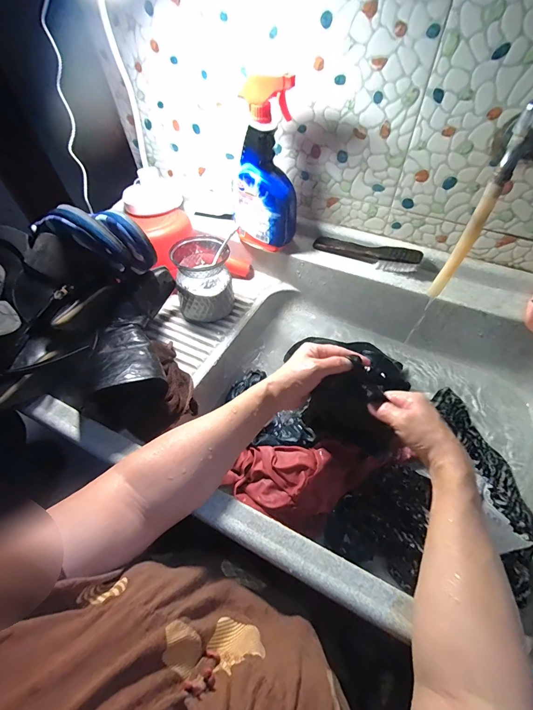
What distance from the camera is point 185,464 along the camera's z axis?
35.2 centimetres

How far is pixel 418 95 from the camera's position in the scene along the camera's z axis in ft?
1.43

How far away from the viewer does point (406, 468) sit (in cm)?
52.2

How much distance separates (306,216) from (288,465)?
1.550 feet

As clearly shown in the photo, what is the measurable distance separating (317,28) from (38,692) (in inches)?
26.92

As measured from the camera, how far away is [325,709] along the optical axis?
238 mm

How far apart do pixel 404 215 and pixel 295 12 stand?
1.055 feet

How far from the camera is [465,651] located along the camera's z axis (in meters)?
0.26

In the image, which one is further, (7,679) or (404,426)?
(404,426)

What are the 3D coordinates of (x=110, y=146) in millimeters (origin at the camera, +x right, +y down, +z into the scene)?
(-332, -443, 689)

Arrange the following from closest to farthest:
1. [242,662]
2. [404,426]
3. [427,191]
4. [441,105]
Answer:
[242,662], [404,426], [441,105], [427,191]

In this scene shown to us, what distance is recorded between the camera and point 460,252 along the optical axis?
46.3 centimetres

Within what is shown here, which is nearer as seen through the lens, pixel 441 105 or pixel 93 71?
pixel 441 105

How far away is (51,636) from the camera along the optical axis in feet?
0.64

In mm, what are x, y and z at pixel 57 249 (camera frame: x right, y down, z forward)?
(-287, -145, 444)

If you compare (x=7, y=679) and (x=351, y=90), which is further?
(x=351, y=90)

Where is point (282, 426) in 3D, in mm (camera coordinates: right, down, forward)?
(28, 128, 575)

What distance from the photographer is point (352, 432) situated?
1.791 ft

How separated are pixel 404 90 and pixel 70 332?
56.9 cm

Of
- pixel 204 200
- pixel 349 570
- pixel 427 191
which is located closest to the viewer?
pixel 349 570

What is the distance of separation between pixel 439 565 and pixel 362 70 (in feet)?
1.99

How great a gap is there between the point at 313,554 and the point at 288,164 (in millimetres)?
610

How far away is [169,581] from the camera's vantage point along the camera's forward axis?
0.29m
